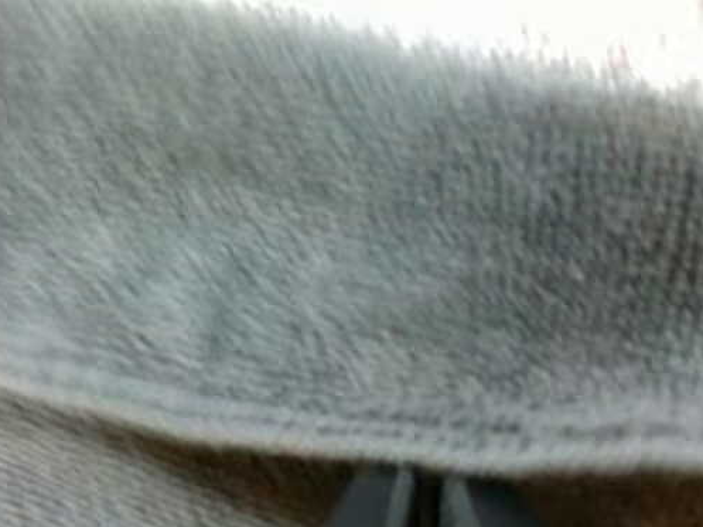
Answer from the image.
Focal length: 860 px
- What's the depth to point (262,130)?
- 0.124 metres
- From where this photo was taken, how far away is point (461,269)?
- 0.117 metres
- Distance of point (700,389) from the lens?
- 0.108 metres
